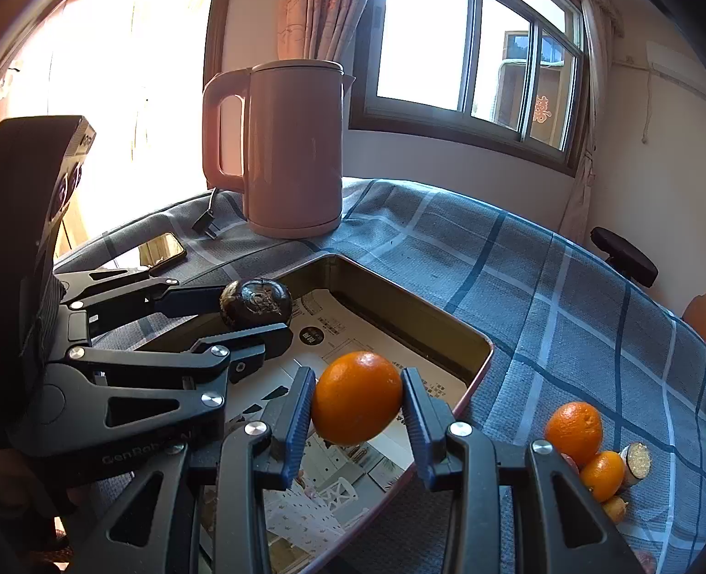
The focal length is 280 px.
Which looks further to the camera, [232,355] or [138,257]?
[138,257]

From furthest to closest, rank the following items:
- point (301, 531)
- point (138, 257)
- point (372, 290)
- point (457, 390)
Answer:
1. point (138, 257)
2. point (372, 290)
3. point (457, 390)
4. point (301, 531)

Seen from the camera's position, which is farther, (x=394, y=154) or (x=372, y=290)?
(x=394, y=154)

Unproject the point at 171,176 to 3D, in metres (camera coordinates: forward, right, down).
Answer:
(0.856, -0.695, -0.436)

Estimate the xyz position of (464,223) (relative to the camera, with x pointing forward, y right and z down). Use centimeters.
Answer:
(34.4, 14.6, -8.5)

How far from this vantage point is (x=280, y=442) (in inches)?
2.78

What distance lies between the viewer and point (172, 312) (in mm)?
135

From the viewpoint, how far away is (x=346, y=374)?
0.102 meters

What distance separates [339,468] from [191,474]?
0.320 feet

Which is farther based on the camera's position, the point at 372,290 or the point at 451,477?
the point at 372,290

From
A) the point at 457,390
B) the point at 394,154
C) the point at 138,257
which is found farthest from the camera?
the point at 394,154

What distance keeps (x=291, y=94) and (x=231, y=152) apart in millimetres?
129

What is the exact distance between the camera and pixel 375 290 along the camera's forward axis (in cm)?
21.9

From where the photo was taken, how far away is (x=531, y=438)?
14.5 cm

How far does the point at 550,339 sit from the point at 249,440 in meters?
0.276

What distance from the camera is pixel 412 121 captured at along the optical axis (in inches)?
41.15

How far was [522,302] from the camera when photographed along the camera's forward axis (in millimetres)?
268

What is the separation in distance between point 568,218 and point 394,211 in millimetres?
2174

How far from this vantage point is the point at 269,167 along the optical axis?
315 mm

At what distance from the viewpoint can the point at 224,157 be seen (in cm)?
33.3

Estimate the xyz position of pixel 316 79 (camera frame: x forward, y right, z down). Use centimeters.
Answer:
(25.7, -4.3, -24.1)

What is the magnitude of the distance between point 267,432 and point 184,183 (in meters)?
1.131

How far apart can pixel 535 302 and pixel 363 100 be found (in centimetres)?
100.9
